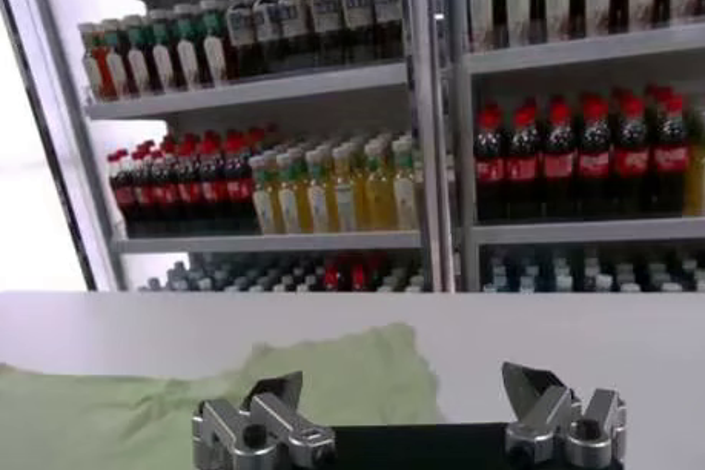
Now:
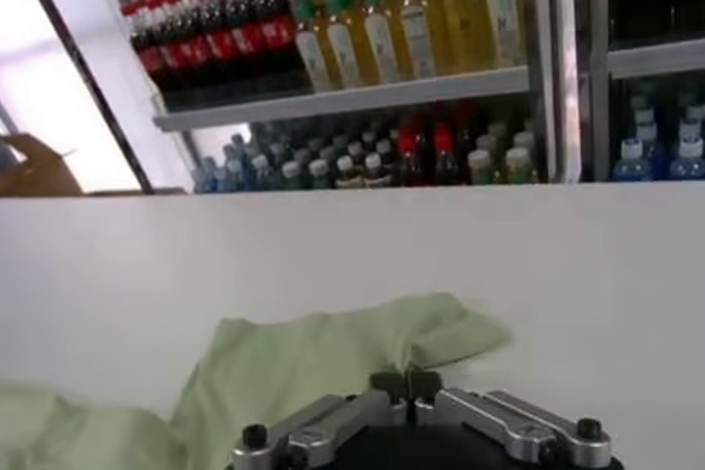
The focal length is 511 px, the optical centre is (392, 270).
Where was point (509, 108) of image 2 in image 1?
[407, 259]
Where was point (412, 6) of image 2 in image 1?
[343, 184]
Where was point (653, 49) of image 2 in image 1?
[498, 228]
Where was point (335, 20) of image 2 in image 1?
[285, 186]
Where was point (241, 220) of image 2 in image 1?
[245, 306]
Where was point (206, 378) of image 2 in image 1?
[253, 371]
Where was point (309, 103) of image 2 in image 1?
[252, 242]
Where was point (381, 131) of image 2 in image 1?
[309, 268]
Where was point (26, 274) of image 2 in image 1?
[85, 333]
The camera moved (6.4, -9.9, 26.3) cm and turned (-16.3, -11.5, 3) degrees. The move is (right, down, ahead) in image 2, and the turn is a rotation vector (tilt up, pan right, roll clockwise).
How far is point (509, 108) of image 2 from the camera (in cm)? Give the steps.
In image 1: (407, 259)
Lens distortion: small
With the camera's turn undone = (407, 259) rotated by (16.3, 11.5, -3) degrees = (511, 102)
Disparity in y = 102 - 108 = -6 px, too small to triangulate
Depth by eye ≈ 102.9 cm
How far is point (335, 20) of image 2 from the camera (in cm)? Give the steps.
In image 1: (285, 186)
Lens distortion: small
With the camera's turn undone = (285, 186) rotated by (16.3, 11.5, -3) degrees = (376, 32)
Disparity in x = 376 - 335 = 41 px
Pixels from centre = 376 - 392 = -16 px
Depth = (focal length * move right - pixels from centre * move ahead) / disparity = (511 * 6.4 - (-16) * 26.3) / 41 = (3270.4 - (-420.8)) / 41 = 3691.2 / 41 = 90.0 cm
